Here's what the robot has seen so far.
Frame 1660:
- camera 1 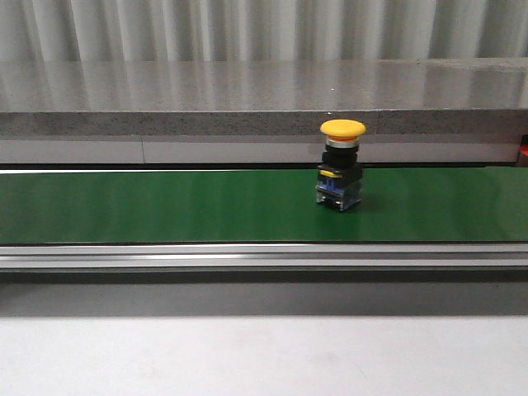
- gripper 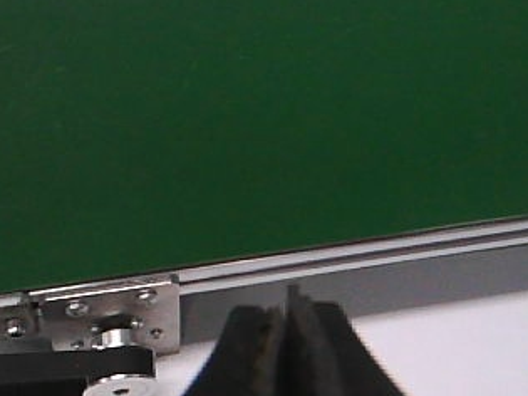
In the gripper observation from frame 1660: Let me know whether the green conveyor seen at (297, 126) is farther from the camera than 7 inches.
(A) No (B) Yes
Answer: (B) Yes
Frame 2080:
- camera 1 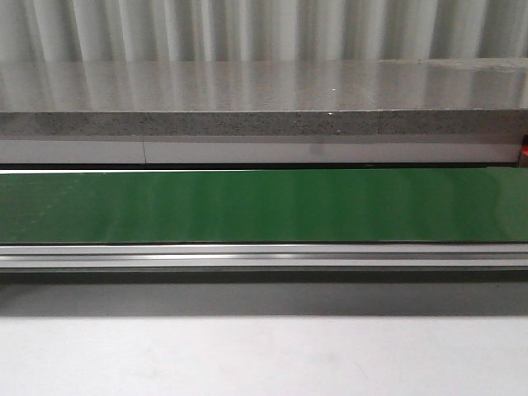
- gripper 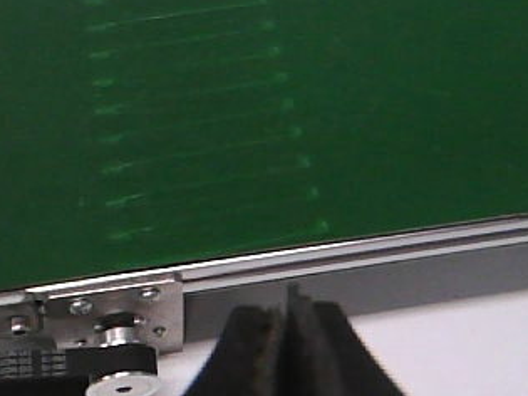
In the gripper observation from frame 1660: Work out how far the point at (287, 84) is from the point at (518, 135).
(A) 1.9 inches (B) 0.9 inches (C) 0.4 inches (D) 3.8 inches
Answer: (D) 3.8 inches
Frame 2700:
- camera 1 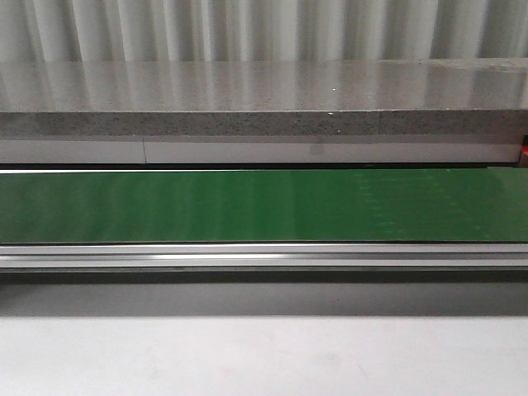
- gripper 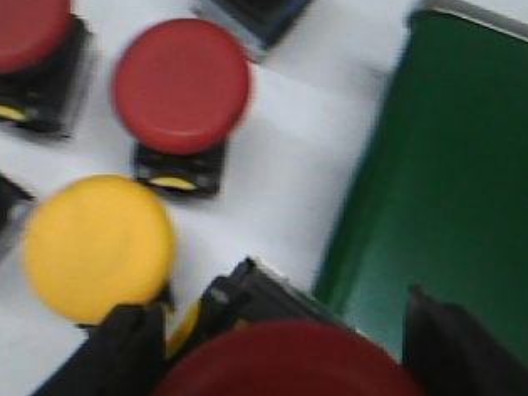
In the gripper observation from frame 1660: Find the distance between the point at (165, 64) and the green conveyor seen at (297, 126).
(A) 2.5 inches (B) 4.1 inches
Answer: (A) 2.5 inches
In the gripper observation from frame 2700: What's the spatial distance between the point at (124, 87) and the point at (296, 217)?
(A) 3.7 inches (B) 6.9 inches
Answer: (A) 3.7 inches
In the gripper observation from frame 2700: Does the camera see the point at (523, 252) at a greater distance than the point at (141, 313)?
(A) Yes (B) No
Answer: (A) Yes
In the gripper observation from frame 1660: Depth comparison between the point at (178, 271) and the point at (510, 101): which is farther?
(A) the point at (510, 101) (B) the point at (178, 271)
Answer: (A) the point at (510, 101)
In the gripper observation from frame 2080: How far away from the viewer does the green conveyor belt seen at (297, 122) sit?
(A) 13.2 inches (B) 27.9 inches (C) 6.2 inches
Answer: (A) 13.2 inches
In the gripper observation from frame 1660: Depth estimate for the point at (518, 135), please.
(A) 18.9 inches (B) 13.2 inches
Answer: (B) 13.2 inches
